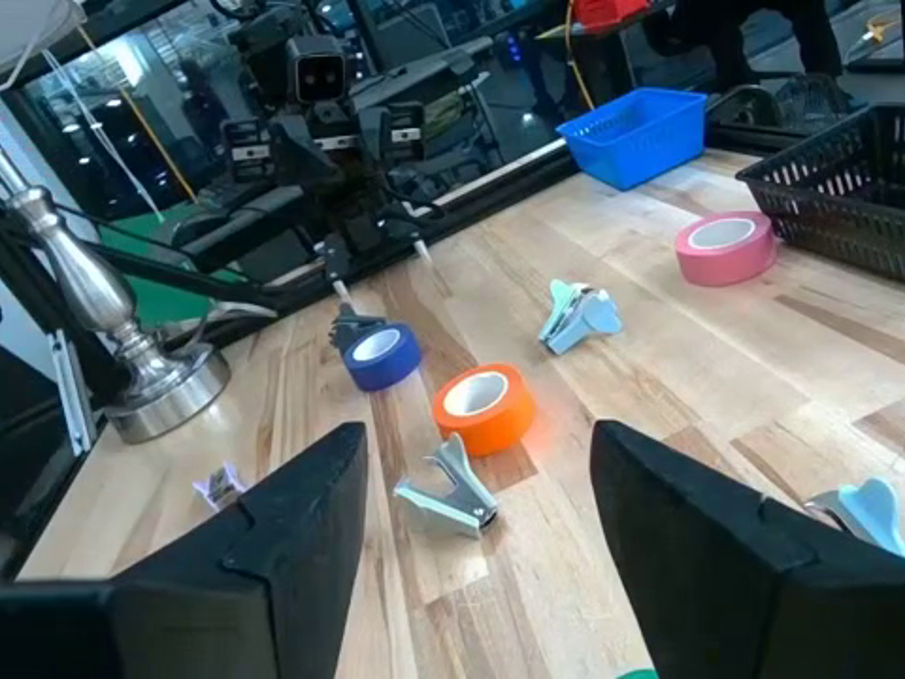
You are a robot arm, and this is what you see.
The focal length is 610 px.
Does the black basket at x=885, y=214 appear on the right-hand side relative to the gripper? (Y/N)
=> Y
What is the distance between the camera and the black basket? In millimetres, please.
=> ~316 millimeters
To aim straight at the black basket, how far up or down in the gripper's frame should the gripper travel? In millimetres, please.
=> up by 6 millimeters
